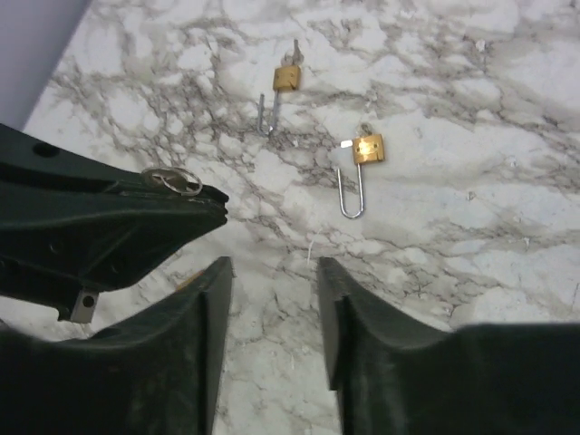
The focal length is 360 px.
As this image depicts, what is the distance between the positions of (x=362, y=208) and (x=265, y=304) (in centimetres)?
13.9

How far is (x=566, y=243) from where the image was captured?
0.947 feet

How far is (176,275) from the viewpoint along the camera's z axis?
41.5 cm

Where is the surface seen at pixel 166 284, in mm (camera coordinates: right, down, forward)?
(-147, 76, 418)

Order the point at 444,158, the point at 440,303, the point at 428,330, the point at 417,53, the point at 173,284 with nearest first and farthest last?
the point at 428,330 → the point at 440,303 → the point at 444,158 → the point at 417,53 → the point at 173,284

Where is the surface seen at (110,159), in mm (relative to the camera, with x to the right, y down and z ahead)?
(-252, -83, 491)

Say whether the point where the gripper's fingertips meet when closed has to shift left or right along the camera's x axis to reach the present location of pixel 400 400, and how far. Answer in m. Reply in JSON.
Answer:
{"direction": "right", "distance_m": 0.022}

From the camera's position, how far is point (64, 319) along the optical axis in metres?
0.181

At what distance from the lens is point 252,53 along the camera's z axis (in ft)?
1.443

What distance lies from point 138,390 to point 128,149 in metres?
0.488

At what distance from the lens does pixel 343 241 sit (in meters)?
0.354

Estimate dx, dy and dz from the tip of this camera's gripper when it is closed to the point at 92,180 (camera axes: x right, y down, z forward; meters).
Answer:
(-0.078, -0.035, 0.002)

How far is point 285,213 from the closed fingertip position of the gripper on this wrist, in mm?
234

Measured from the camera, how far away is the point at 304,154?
1.272 feet

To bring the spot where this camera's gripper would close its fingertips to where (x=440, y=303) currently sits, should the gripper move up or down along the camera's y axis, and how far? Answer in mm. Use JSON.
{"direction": "down", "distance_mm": 56}

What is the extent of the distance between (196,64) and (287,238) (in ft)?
0.894

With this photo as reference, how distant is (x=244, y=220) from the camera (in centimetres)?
39.7

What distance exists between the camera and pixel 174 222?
158mm

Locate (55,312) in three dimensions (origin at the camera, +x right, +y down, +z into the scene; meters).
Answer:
(-0.314, 0.124, 0.470)

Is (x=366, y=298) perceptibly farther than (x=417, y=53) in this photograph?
No

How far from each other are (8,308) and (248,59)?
48.3cm

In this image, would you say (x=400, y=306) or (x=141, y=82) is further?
(x=141, y=82)

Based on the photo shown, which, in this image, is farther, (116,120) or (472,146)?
(116,120)

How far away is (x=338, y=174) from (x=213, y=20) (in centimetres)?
28.9

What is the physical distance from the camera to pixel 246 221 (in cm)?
39.7

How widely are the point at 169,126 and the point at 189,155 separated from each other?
57 mm

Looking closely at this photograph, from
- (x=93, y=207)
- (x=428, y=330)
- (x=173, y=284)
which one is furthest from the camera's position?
(x=173, y=284)
